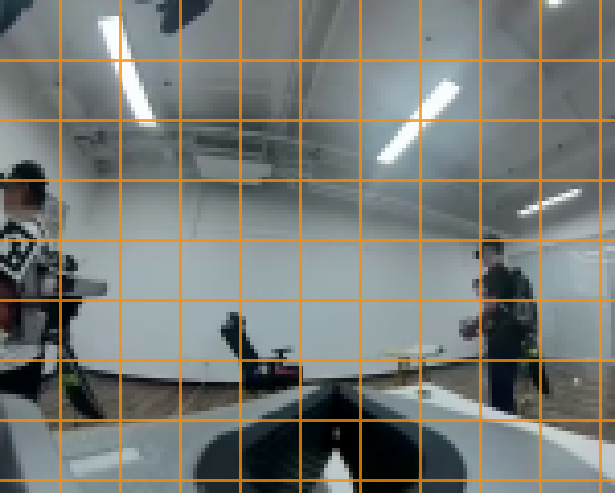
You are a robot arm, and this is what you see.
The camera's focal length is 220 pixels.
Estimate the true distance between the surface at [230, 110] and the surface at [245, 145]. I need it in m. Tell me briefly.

That's roughly 0.5 m.

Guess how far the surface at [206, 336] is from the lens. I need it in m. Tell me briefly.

The camera is 2.5 m from the surface at [206, 336].

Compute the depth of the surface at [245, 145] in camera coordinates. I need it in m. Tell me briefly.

About 2.4 m from the camera.

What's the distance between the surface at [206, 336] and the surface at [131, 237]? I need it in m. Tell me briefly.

About 1.7 m, straight-line.

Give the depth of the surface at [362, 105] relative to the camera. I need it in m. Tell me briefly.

Somewhere near 2.5 m.

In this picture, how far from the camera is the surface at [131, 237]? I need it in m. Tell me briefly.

It's roughly 2.6 m from the lens.

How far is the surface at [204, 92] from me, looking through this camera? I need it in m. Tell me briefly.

Roughly 2.2 m from the viewpoint.

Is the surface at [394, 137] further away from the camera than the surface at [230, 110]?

No.

